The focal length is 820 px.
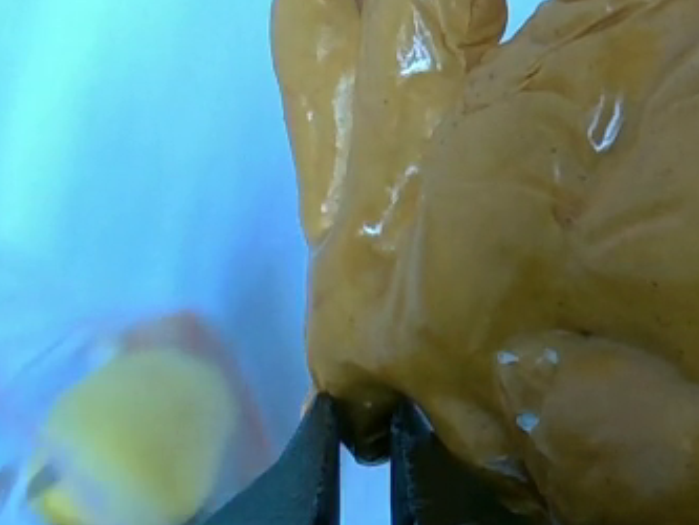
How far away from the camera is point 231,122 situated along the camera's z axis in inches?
20.36

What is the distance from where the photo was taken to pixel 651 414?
104mm

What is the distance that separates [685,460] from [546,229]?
0.035m

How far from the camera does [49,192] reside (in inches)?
23.18

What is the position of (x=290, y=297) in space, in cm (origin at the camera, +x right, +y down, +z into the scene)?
(-3.3, 2.0, 47.1)

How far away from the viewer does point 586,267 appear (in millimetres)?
109

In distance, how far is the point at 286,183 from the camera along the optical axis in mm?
489

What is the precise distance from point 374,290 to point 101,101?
497 millimetres

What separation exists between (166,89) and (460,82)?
45.6 centimetres

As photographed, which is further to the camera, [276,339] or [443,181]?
[276,339]

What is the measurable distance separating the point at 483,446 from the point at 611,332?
2.5 cm

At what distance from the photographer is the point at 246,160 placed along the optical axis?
1.662ft

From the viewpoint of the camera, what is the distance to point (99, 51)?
58.2 cm

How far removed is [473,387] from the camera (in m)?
0.118

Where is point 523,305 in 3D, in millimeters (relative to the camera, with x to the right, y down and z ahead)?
(24, 6, 113)

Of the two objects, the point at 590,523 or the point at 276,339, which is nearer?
the point at 590,523

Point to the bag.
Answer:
(91, 418)
